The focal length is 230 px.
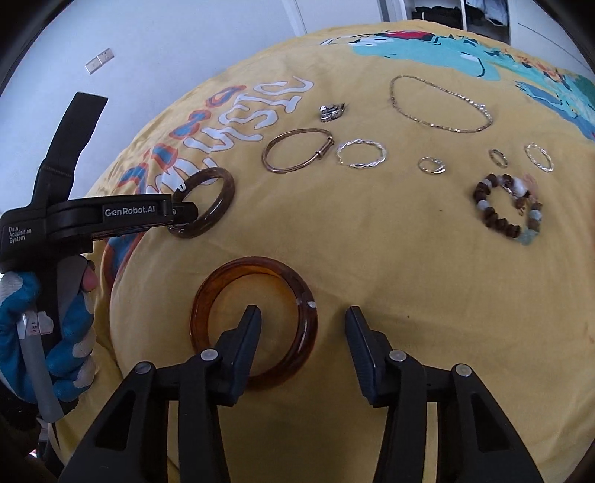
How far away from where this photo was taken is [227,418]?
9.6cm

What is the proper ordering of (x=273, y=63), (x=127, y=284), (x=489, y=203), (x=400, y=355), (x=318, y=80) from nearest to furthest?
(x=400, y=355)
(x=489, y=203)
(x=127, y=284)
(x=318, y=80)
(x=273, y=63)

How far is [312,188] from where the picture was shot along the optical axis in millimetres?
159

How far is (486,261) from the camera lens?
10.0cm

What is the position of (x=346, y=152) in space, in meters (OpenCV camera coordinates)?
(0.036, -0.082, 0.172)

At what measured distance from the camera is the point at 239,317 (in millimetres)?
124

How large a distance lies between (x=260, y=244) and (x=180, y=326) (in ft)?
0.250

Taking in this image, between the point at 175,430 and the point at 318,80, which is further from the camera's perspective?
the point at 318,80

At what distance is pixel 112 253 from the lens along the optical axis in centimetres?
19.5

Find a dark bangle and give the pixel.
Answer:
[202,207]

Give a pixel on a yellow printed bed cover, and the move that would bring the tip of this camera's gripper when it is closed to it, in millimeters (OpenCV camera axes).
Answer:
(372, 260), offset (36, -33, -9)

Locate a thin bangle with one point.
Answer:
(296, 149)

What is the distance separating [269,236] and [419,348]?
0.108 meters

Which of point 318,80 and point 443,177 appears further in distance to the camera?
point 318,80

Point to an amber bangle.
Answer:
(308, 323)

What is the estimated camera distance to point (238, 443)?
0.087 metres

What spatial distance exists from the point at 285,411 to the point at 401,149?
196 mm

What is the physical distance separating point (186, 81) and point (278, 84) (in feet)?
4.425

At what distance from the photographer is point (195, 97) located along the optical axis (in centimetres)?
44.3

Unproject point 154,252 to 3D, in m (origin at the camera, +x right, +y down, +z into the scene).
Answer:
(-0.129, -0.001, 0.169)

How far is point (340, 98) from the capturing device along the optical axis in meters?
0.226
